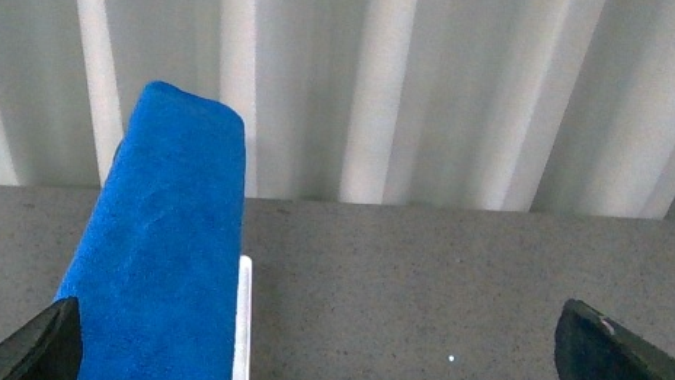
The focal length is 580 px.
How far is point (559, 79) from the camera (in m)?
0.597
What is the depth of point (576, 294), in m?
0.556
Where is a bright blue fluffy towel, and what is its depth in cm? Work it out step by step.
Pixel: (152, 275)
Edges: (65, 275), (235, 286)
Apparent span = √((235 - 65)² + (286 - 275)²) = 170 px
Real span ≈ 9.7 cm
Distance = focal length × real span / apparent span = 580 × 9.7 / 170 = 33.1 cm
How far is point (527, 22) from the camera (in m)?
0.588
